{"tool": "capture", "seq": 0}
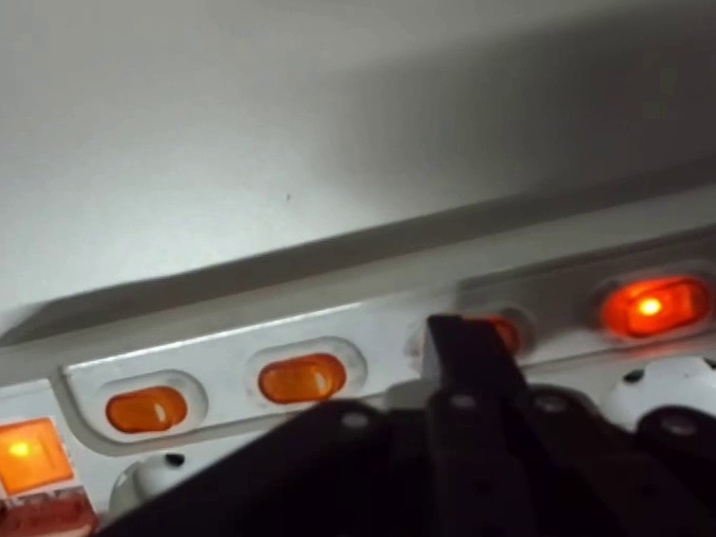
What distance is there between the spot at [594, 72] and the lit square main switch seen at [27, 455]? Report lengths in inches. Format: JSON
{"estimate_in": 7}
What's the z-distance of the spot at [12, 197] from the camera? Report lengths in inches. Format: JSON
{"estimate_in": 9}
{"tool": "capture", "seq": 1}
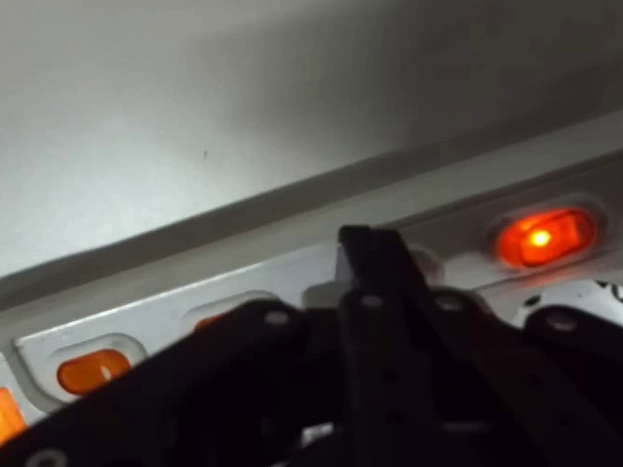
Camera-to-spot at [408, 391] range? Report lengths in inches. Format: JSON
{"estimate_in": 4}
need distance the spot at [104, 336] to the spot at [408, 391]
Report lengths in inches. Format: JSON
{"estimate_in": 4}
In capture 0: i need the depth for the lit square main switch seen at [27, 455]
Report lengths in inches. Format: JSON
{"estimate_in": 8}
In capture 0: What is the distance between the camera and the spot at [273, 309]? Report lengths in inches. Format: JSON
{"estimate_in": 8}
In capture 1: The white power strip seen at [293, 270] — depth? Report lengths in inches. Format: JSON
{"estimate_in": 7}
